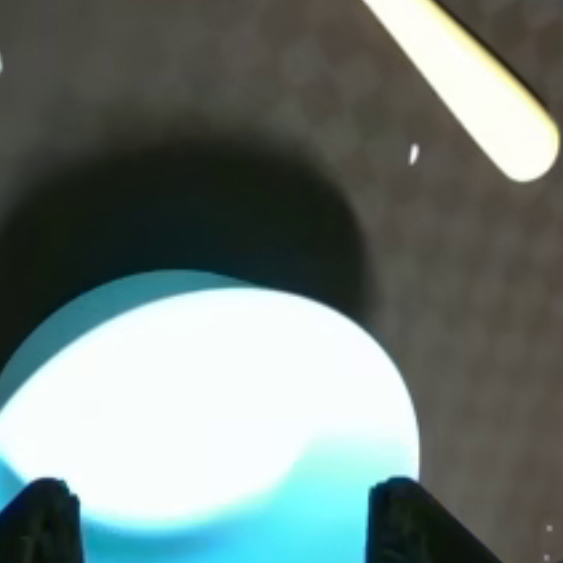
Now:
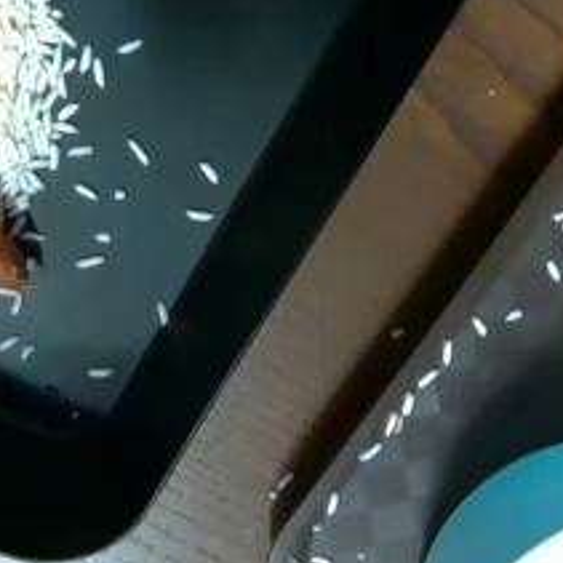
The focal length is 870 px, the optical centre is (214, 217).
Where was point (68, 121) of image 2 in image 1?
out of view
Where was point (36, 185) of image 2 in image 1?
out of view
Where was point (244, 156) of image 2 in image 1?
out of view
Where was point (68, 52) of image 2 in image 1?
out of view
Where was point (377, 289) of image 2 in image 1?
out of view
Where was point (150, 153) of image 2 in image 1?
out of view
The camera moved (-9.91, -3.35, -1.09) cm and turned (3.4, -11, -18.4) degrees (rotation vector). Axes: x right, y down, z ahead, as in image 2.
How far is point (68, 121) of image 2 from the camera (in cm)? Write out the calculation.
Same point in image 1: out of view, so can't triangulate
Estimated depth ≈ 21.0 cm
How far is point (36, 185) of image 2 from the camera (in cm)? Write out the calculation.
Same point in image 1: out of view, so can't triangulate
Estimated depth ≈ 21.4 cm
